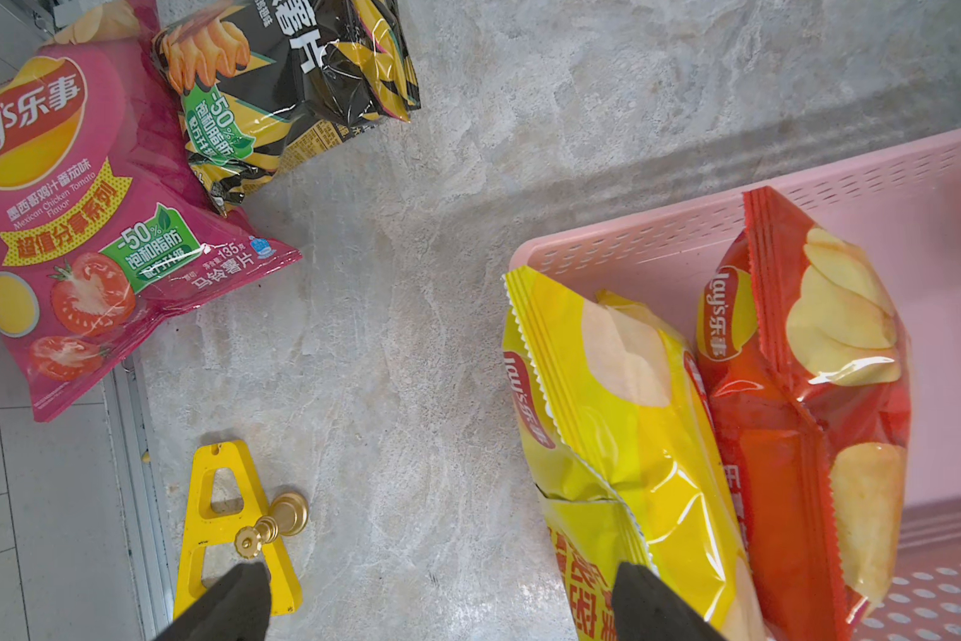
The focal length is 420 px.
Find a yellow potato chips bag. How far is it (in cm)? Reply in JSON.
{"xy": [603, 374], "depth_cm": 15.3}
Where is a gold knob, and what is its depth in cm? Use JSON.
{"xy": [283, 521], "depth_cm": 31.3}
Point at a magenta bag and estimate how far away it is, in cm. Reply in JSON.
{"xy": [107, 247], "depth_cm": 28.0}
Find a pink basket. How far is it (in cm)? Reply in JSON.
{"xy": [927, 218], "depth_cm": 31.0}
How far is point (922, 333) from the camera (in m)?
0.304
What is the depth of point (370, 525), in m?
0.329
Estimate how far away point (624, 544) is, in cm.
14.7
